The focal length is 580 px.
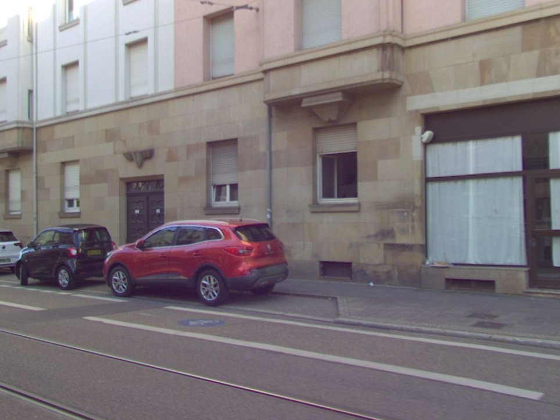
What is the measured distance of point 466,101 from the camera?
11.9 meters

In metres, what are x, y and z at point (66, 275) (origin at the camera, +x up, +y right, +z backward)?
(-1.53, -5.17, -13.68)

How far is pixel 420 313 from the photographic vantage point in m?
9.73

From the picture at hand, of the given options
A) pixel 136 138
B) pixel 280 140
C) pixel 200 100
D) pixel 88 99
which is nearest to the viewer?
pixel 280 140

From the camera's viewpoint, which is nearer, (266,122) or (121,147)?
(266,122)

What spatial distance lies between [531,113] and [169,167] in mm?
9972

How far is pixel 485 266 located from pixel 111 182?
12.1 metres

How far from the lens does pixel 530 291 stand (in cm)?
1118

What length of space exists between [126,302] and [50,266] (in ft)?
9.51

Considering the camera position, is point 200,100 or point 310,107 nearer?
point 310,107

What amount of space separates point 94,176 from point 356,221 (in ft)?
33.7

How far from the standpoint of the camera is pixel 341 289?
1311 centimetres

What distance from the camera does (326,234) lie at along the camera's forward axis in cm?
1388

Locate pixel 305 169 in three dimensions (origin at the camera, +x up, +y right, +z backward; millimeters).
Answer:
(954, 616, -14241)

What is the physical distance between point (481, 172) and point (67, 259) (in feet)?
31.2

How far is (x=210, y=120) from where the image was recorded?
16.2 m

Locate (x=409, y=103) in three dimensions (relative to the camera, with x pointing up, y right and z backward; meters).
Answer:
(2.22, 2.75, -12.65)

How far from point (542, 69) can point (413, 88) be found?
2.50 meters

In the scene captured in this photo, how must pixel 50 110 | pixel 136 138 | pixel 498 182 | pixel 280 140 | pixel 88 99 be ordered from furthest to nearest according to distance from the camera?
pixel 50 110, pixel 88 99, pixel 136 138, pixel 280 140, pixel 498 182

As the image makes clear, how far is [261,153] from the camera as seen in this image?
15.1 m

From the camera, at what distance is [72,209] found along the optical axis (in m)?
21.1

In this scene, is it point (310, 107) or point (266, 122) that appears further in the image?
point (266, 122)

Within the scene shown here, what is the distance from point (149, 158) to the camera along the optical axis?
17.6 metres
